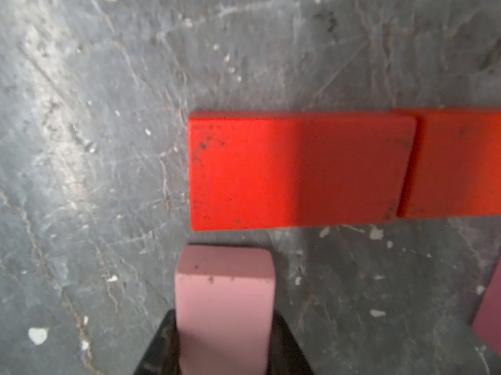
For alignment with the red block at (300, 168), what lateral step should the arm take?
That's 2.0 centimetres right.
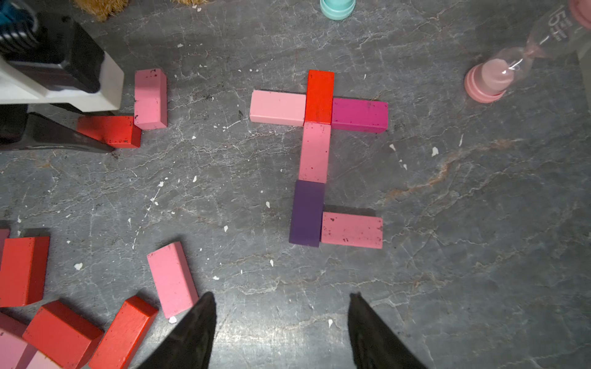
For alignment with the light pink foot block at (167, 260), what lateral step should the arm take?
That's 11.6 centimetres left.
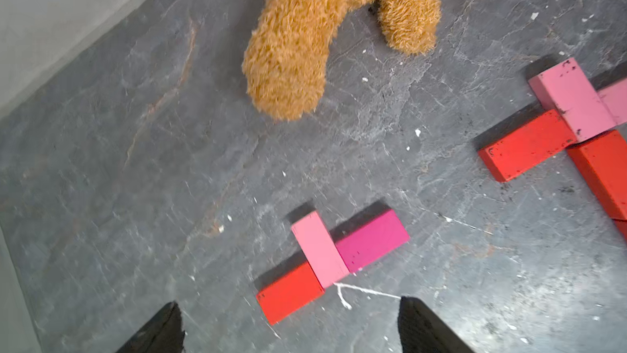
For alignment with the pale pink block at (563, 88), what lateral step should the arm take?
That's 21.8 centimetres right.
